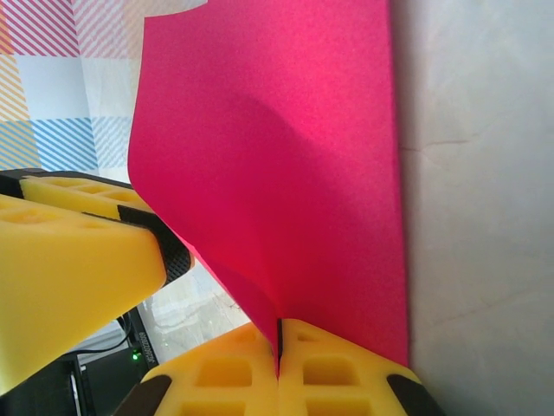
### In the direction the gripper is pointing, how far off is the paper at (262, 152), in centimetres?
2

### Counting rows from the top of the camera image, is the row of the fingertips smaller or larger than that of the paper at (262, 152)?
larger

